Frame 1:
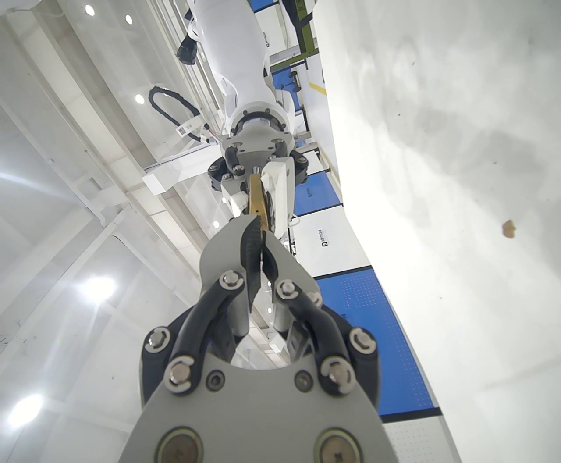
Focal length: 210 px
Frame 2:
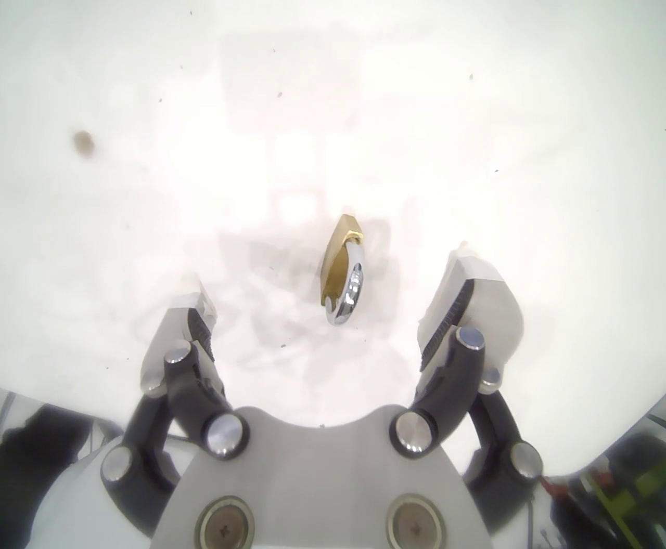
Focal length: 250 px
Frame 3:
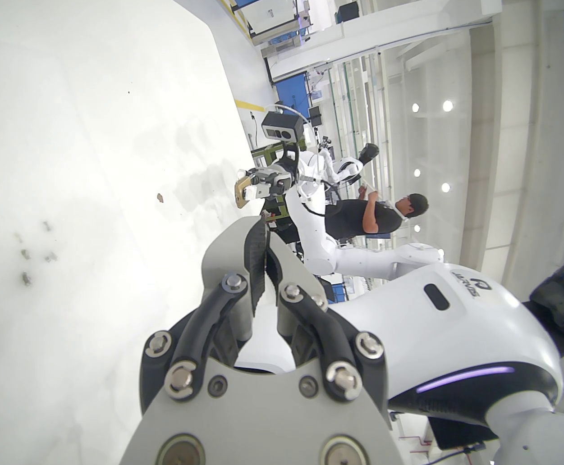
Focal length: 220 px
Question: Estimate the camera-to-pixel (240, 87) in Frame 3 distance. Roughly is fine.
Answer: Pixel (240, 87) in Frame 3 sits about 3.1 m away.

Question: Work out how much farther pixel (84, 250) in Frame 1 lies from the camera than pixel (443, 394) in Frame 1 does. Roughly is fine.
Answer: That's about 2.3 m.

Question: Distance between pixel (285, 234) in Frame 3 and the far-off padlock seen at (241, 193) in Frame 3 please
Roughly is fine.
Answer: My estimate is 1.8 m.

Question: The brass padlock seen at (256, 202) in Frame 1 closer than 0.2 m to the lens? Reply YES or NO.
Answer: YES

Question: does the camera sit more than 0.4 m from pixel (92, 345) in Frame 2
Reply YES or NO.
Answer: NO

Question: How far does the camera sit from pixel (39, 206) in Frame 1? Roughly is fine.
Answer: Estimated at 2.3 m.

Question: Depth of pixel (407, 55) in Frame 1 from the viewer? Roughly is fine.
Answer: I'd estimate 0.2 m.

